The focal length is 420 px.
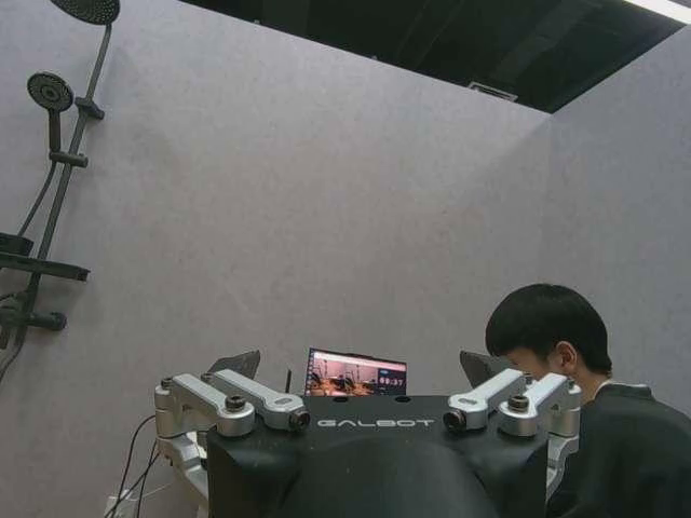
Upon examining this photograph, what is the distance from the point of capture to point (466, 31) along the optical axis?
13.229ft

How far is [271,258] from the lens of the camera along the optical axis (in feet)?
5.10

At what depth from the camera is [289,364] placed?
151.6 centimetres

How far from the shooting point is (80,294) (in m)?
1.40

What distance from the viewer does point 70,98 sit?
4.224 ft

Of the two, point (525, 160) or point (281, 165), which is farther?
point (525, 160)

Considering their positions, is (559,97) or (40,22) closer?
(40,22)

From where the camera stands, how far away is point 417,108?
1.77m

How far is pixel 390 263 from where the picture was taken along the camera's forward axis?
165.4 cm

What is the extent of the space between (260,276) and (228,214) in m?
0.26

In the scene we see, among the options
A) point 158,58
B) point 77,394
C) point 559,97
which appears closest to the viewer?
point 77,394

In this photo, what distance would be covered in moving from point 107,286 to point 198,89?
0.79 meters

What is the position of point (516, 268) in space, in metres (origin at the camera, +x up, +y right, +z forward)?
(-0.027, 0.744, 1.777)

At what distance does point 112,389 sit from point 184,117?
98.5 cm

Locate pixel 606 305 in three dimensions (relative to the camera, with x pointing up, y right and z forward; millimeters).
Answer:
(-151, 908, 1430)

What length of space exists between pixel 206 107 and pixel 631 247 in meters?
1.56

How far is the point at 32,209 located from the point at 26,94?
416mm

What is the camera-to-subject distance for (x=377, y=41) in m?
4.45

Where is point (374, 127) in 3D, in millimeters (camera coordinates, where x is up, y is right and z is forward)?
(544, 137, 1713)

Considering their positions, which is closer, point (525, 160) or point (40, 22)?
point (40, 22)

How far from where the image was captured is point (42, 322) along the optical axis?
4.338 feet

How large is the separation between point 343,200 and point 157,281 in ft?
2.43

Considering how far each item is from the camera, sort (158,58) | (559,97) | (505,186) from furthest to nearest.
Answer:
(559,97), (505,186), (158,58)
